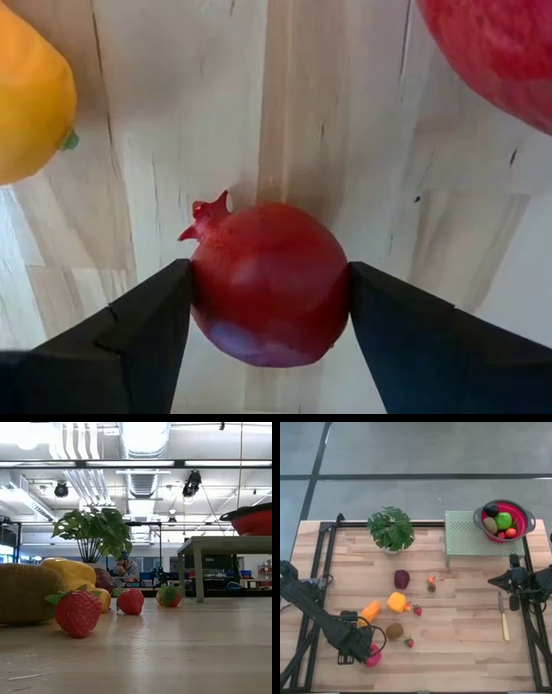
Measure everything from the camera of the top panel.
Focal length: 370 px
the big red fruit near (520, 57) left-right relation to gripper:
right
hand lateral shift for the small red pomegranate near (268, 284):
2mm left
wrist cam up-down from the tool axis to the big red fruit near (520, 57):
58mm up
